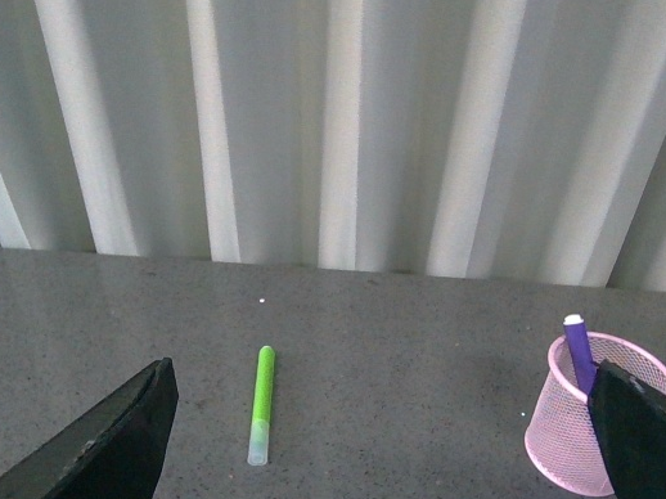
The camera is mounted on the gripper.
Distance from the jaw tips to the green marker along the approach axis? Approx. 9.8 in
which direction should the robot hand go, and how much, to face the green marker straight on Left by 2.7 in, then down by 10.1 in
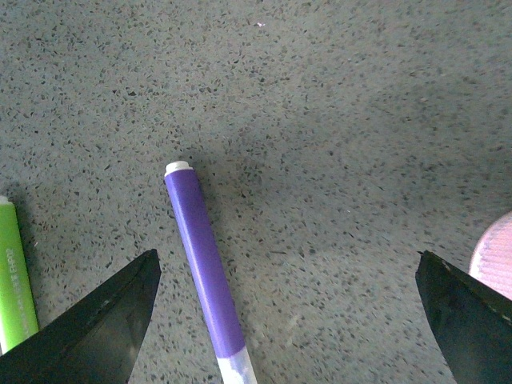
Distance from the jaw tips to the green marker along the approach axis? Approx. 1.0 in
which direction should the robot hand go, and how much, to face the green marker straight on Left by 4.9 in, then down by 2.4 in
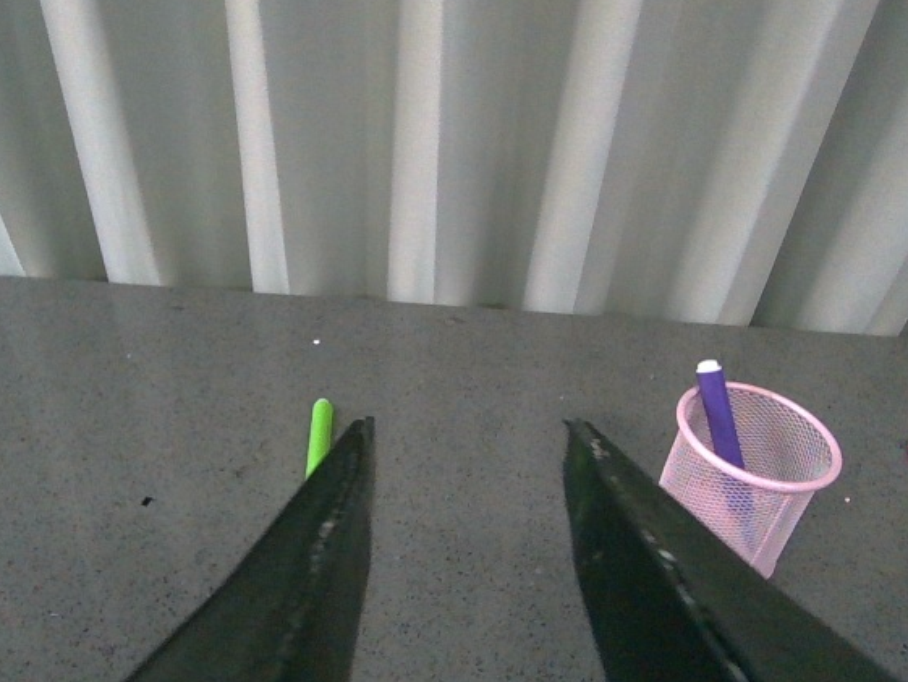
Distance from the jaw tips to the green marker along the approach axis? Approx. 12.6 in
